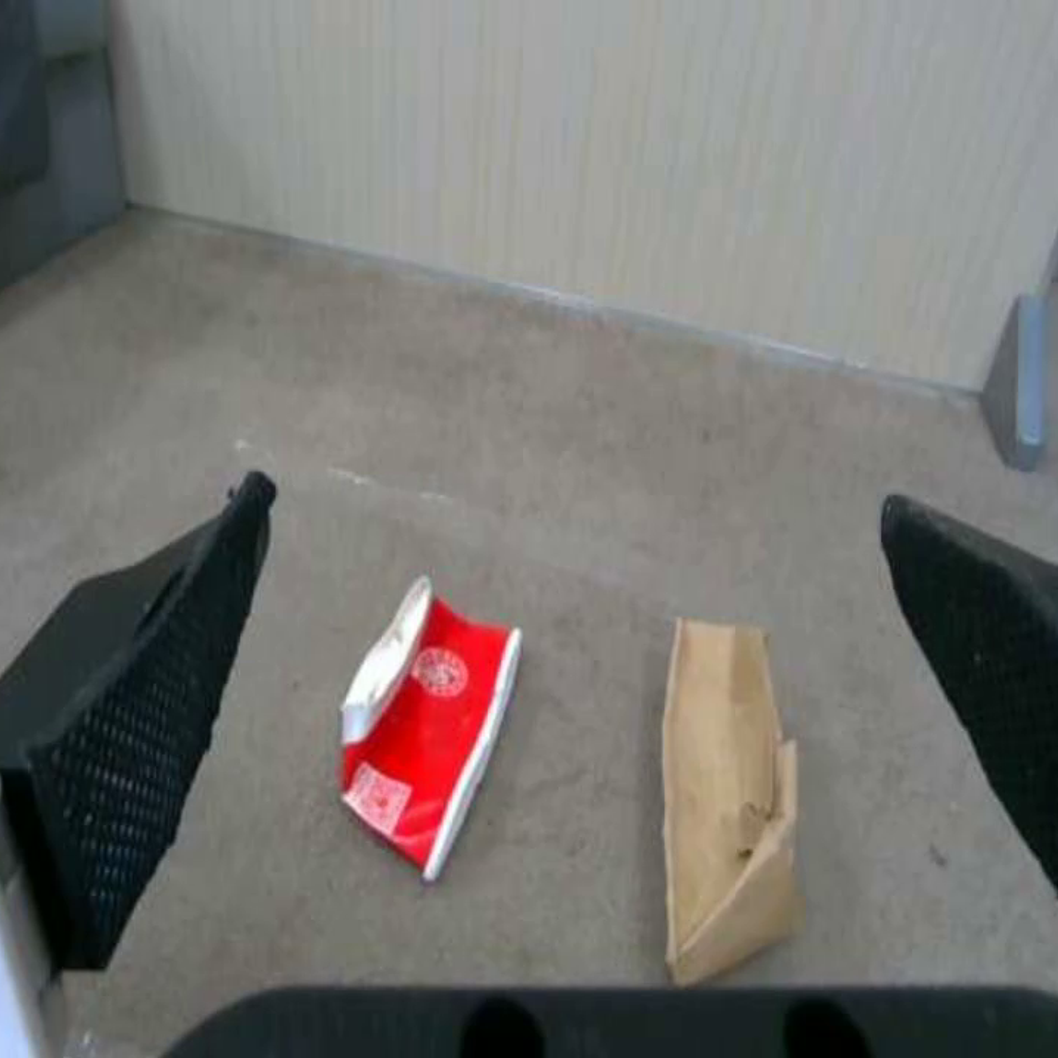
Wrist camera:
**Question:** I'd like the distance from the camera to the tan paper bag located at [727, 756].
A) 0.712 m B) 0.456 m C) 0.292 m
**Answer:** B) 0.456 m

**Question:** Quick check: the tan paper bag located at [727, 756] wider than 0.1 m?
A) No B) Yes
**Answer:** A) No

